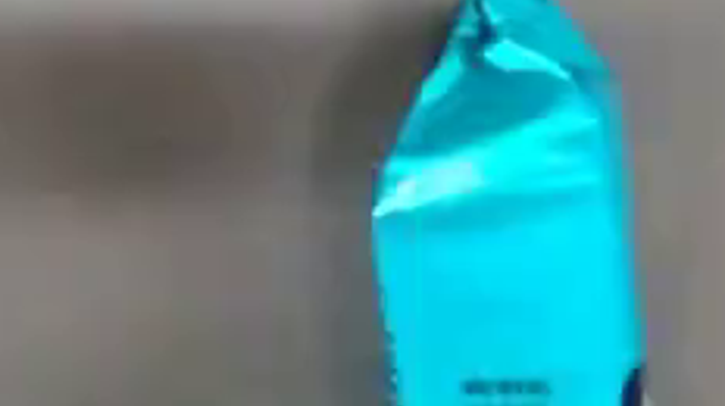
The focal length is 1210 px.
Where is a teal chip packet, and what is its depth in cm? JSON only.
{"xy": [501, 201], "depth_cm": 16.8}
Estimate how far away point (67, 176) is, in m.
0.192
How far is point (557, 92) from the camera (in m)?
0.164
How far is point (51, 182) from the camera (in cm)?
19.2
